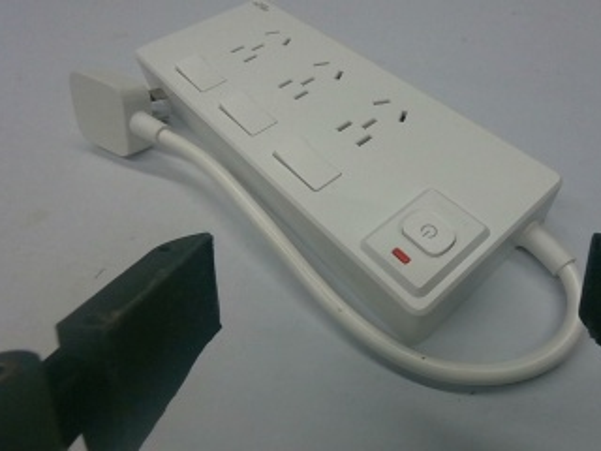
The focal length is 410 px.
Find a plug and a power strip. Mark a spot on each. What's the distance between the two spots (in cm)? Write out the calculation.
Plug: pixel (109, 96), depth ≈ 18.6 cm
Power strip: pixel (406, 194), depth ≈ 15.7 cm
Offset in the image plane ≈ 14.1 cm
Depth offset = 18.6 - 15.7 = 2.9 cm
Straight-line distance = √(offset in the image plane² + depth offset²) = √(14.1² + 2.9²) = 14.4 cm
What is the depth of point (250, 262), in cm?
16.9
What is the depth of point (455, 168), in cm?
16.4
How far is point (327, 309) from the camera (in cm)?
14.8
